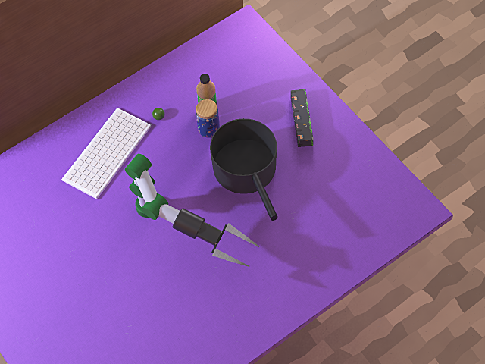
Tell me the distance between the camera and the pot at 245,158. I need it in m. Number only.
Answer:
3.04
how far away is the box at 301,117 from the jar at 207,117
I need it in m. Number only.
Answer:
0.30
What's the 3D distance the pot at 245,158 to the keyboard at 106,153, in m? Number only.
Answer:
0.43
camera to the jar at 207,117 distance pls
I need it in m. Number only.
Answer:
2.99
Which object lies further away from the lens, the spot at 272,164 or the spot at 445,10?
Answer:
spot at 445,10
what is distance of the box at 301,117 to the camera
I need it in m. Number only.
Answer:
3.07
